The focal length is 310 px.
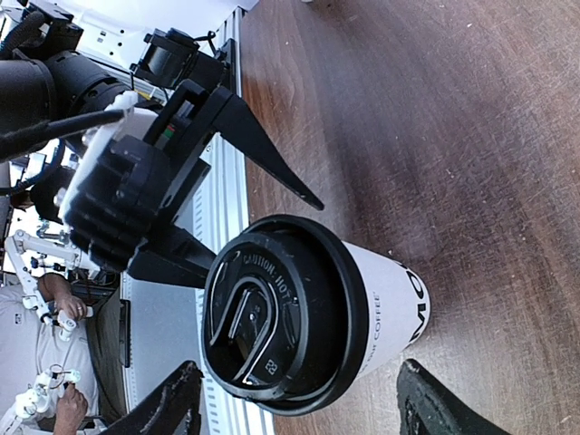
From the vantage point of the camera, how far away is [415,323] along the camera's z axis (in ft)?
0.51

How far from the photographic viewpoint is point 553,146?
5.47 inches

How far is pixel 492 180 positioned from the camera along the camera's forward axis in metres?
0.17

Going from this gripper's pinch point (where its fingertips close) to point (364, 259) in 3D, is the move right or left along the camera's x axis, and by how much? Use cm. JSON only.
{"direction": "right", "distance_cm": 2.9}

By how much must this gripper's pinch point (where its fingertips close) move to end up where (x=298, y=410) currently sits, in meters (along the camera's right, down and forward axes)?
(0.000, 0.021, 0.010)

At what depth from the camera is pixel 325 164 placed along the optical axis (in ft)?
0.90

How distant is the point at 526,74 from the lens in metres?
0.15

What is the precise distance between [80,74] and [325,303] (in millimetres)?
190

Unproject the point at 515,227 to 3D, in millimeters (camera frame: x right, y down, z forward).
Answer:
(133, 8, 152)

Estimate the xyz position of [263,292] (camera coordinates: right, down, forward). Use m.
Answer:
(-0.012, 0.030, 0.116)

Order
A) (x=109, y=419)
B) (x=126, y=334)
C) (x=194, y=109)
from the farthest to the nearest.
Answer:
(x=109, y=419)
(x=126, y=334)
(x=194, y=109)

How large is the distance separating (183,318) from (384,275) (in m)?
0.36

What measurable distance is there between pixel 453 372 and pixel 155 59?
0.45 metres

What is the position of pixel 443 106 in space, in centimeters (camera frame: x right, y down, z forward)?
(11.1, -8.0, 20.0)

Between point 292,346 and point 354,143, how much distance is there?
0.20 meters

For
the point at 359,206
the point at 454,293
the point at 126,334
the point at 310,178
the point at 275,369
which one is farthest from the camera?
the point at 126,334

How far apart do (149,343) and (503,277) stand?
22.10 inches

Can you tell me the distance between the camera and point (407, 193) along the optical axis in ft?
0.69

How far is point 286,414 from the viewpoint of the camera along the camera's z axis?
0.10 meters

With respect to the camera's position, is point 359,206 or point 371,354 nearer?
point 371,354

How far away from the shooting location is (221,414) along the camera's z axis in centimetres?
30.9

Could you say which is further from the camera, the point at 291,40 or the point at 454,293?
the point at 291,40

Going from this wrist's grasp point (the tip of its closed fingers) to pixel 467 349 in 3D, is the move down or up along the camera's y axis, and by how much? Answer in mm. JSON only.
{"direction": "down", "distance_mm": 28}

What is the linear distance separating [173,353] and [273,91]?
407 mm

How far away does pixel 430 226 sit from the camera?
19.4cm

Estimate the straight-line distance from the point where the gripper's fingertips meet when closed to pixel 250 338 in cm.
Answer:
3.4

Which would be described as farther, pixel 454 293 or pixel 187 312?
pixel 187 312
